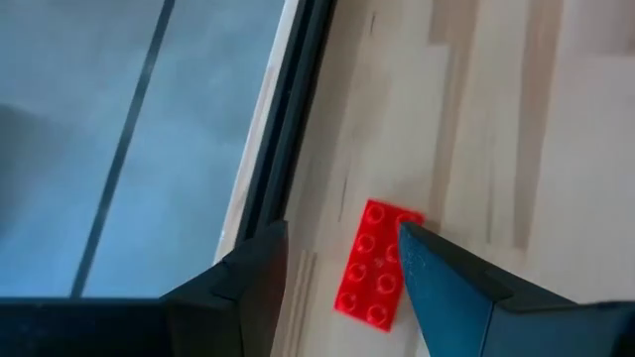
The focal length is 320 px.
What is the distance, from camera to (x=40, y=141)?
5.793ft

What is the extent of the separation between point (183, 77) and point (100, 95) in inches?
21.67

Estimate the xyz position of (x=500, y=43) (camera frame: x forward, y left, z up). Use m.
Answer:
(0.186, -0.106, 0.081)

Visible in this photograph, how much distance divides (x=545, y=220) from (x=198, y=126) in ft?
4.61

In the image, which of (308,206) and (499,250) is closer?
(499,250)

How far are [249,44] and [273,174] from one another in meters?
1.34

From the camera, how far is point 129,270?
4.463 feet

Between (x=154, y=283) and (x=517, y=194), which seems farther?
(x=154, y=283)

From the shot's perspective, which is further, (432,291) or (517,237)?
(517,237)

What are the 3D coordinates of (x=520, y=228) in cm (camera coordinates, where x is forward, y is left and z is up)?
(16.3, -10.3, -2.4)

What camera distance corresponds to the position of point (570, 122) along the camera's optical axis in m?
0.17

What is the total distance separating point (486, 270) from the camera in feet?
0.23

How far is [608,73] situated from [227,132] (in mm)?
1282

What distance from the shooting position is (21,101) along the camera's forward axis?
75.16 inches

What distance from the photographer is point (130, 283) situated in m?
1.34

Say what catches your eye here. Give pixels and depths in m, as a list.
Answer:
- small red studded plastic brick [375,267]: 0.167 m

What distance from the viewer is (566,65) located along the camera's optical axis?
0.17 m

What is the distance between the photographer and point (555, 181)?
0.16 meters
